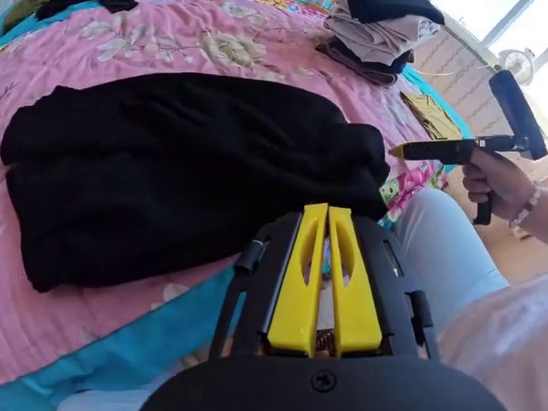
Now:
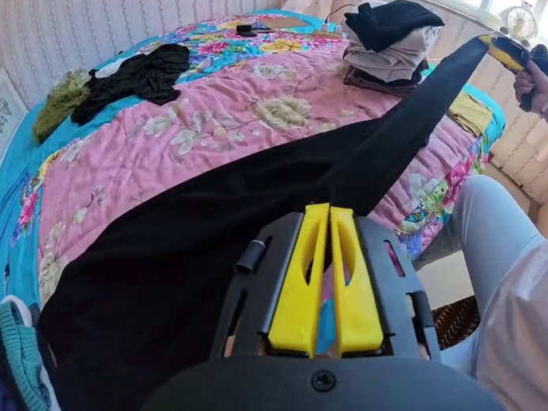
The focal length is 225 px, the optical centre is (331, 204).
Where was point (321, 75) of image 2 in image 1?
[293, 32]
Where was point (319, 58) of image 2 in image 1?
[300, 20]
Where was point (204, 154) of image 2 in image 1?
[120, 65]
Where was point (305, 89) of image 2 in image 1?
[269, 38]
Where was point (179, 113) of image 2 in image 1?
[124, 23]
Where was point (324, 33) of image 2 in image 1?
[317, 6]
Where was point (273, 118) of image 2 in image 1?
[217, 51]
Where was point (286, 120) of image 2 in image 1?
[231, 56]
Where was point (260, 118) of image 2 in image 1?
[202, 47]
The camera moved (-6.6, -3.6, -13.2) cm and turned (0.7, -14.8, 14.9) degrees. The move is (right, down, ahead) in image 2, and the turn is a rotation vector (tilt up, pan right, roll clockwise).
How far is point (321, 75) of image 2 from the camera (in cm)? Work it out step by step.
In image 1: (293, 32)
Lens distortion: too large to triangulate
Depth ≈ 78.5 cm
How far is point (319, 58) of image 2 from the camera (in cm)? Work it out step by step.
In image 1: (300, 20)
Lens distortion: too large to triangulate
Depth ≈ 89.3 cm
